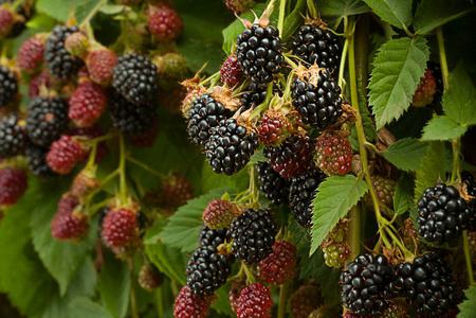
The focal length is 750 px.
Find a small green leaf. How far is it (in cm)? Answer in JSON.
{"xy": [397, 76], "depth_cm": 31.2}
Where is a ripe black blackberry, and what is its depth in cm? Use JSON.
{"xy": [316, 96], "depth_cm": 28.2}
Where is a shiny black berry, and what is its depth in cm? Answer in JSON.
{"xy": [441, 214], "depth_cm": 28.8}
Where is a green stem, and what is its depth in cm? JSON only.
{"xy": [442, 56], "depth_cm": 32.1}
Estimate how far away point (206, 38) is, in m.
0.477
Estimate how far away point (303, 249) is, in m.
0.358
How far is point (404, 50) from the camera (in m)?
0.317
